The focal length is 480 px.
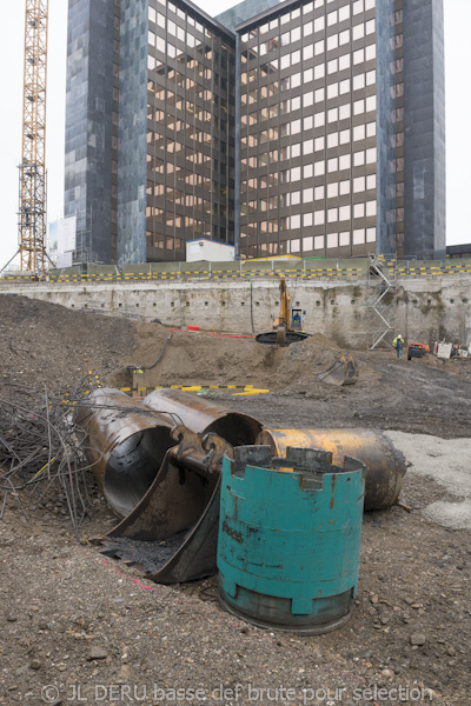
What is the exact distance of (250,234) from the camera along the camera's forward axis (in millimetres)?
60031

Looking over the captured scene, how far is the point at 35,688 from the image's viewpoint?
2.71m

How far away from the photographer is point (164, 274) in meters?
37.5

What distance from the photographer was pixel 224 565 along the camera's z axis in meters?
3.95

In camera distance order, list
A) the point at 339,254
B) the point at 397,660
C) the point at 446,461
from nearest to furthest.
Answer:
the point at 397,660 → the point at 446,461 → the point at 339,254

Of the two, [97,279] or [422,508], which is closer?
[422,508]

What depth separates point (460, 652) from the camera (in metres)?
3.73

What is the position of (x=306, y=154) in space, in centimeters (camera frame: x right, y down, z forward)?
(814, -2268, 5497)

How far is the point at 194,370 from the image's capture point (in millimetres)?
22406

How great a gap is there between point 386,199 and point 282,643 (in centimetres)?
5362

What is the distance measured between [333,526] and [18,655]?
2.27 metres

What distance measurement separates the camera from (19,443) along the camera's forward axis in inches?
266

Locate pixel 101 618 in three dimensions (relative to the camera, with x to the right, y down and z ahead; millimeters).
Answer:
(-943, 1873, 3393)

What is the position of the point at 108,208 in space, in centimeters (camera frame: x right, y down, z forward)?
(-1407, -1603, 5344)

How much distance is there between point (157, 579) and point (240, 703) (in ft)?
6.26

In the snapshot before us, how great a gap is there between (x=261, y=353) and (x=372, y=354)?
26.2ft

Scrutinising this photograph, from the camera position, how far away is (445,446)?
10.2 meters

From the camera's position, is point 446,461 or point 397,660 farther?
point 446,461

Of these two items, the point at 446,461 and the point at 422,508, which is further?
the point at 446,461

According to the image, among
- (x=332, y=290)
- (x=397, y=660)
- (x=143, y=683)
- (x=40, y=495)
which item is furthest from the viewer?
(x=332, y=290)

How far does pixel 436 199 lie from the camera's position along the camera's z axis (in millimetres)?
50688

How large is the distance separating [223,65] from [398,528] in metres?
68.4

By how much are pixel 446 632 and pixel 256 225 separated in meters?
58.6
